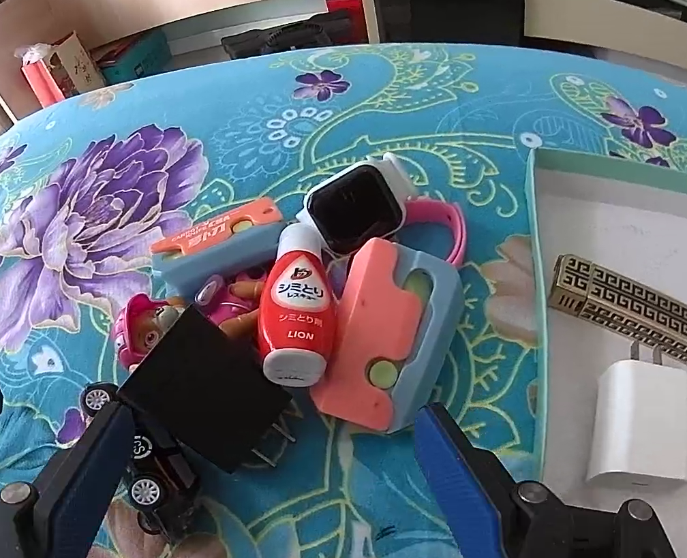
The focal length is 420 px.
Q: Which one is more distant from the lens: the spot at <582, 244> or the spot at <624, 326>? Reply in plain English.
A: Seen from the camera, of the spot at <582, 244> and the spot at <624, 326> the further one is the spot at <582, 244>.
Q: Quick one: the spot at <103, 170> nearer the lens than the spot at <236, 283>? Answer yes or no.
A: no
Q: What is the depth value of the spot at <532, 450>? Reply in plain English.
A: The spot at <532, 450> is at a depth of 14.0cm.
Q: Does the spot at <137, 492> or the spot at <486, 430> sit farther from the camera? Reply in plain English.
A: Looking at the spot at <137, 492> and the spot at <486, 430>, the one further back is the spot at <486, 430>.
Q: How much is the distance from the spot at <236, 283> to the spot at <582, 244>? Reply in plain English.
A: The Euclidean distance from the spot at <236, 283> to the spot at <582, 244> measures 17.2cm.
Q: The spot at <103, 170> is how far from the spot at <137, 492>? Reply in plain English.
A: Between the spot at <137, 492> and the spot at <103, 170>, the distance is 26.1cm.
